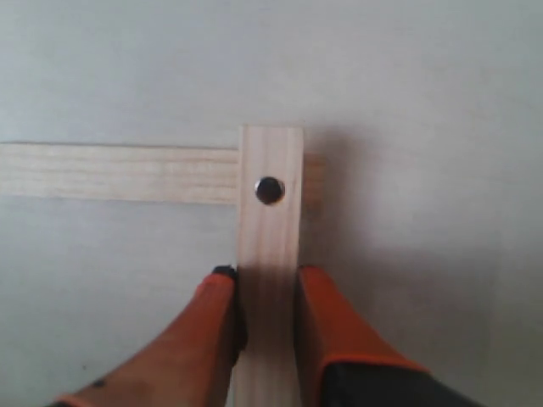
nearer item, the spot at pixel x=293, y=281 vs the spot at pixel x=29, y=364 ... the spot at pixel x=293, y=281
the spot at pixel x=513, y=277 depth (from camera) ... 5.2 in
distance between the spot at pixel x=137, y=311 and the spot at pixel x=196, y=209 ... 1.7 in
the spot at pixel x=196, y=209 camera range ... 5.4 in
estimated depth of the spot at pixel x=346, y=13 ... 5.1 in
